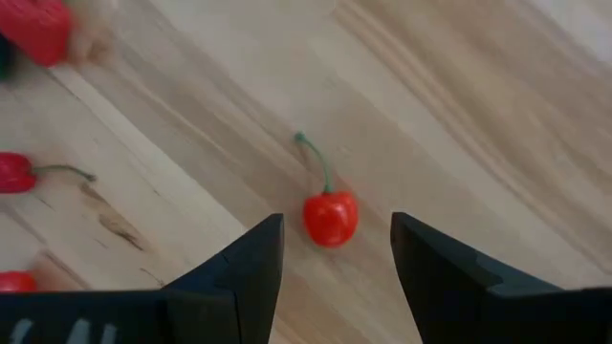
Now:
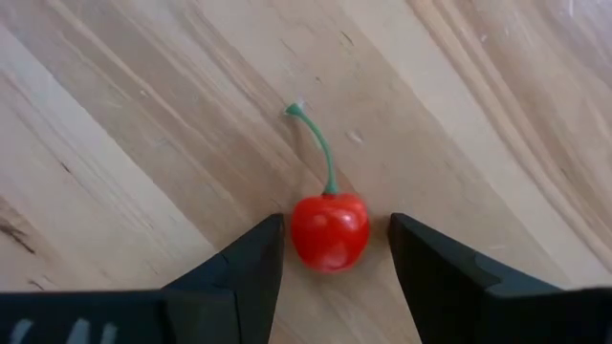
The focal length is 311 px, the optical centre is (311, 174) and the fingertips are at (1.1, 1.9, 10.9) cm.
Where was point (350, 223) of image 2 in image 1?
[342, 211]
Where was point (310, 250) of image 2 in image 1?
[317, 234]
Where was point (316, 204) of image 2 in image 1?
[318, 200]
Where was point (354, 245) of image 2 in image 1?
[347, 227]
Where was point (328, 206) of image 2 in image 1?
[326, 201]
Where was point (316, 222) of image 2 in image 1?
[319, 212]
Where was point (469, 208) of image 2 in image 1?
[440, 195]
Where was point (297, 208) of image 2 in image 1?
[306, 204]
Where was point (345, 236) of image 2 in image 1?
[340, 221]
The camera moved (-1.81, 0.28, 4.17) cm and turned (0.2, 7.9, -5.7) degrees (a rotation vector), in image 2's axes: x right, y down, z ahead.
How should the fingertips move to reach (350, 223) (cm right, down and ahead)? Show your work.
Same point in image 1: (342, 211)
Lens distortion: small
Without the rotation = (342, 211) rotated by (-0.2, -7.9, 5.7) degrees = (295, 213)
Parallax in x = 295 - 350 = -55 px
Pixels from centre = 295 - 311 = -16 px
Depth = (focal length * move right - pixels from centre * move ahead) / parallax = (311 * (-1.81) - (-16) * 4.17) / (-55) = (-562.91 - (-66.72)) / (-55) = -496.19 / (-55) = 9.0 cm
Right of the camera = (x - centre x) * depth / focal length = (350 - 311) * 9.0 / 311 = 1.1 cm
Down from the camera = (y - centre y) * depth / focal length = (223 - 174) * 9.0 / 311 = 1.4 cm
Offset = (right, down, depth) - fingertips = (1.1, 1.4, 9.0) - (1.1, 1.9, 10.9) = (0.0, -0.5, -1.9) cm
Would the fingertips close on that exact spot? maybe
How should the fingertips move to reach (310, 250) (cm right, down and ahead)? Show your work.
Same point in image 1: (317, 234)
Lens distortion: small
Without the rotation = (317, 234) rotated by (-0.2, -7.9, 5.7) degrees = (268, 234)
Parallax in x = 268 - 310 = -42 px
Pixels from centre = 268 - 311 = -43 px
Depth = (focal length * move right - pixels from centre * move ahead) / parallax = (311 * (-1.81) - (-43) * 4.17) / (-42) = (-562.91 - (-179.31)) / (-42) = -383.6 / (-42) = 9.1 cm
Right of the camera = (x - centre x) * depth / focal length = (310 - 311) * 9.1 / 311 = 0.0 cm
Down from the camera = (y - centre y) * depth / focal length = (250 - 174) * 9.1 / 311 = 2.2 cm
Offset = (right, down, depth) - fingertips = (0.0, 2.2, 9.1) - (1.1, 1.9, 10.9) = (-1.1, 0.3, -1.8) cm
Would the fingertips close on that exact spot? yes
